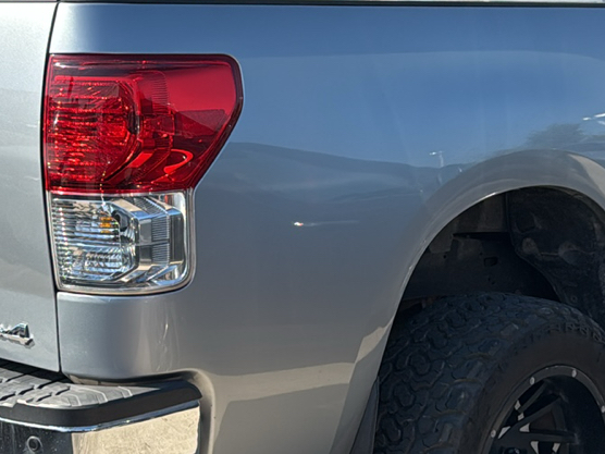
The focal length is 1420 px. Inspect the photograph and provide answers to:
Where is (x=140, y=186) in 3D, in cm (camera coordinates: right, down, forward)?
(-27, -7, 243)

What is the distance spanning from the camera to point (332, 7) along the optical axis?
2.75 meters

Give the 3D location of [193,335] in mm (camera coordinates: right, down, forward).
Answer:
(-190, 190, 2493)

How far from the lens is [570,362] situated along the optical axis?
3.08m

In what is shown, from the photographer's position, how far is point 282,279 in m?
2.60

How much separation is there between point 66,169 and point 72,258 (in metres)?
0.15

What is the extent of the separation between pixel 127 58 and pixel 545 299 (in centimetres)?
141

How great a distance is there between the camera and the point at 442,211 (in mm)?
2863

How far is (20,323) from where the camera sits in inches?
100

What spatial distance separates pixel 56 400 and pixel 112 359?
4.6 inches

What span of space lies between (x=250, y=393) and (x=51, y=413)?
385mm

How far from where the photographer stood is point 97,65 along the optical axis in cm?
242

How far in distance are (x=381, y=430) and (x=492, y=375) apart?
0.25 metres

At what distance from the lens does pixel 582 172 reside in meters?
3.22

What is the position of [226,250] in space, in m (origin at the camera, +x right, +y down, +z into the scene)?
(-0.13, 0.04, 2.51)

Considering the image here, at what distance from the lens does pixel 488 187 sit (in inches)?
117

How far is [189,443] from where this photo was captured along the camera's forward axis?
254 centimetres
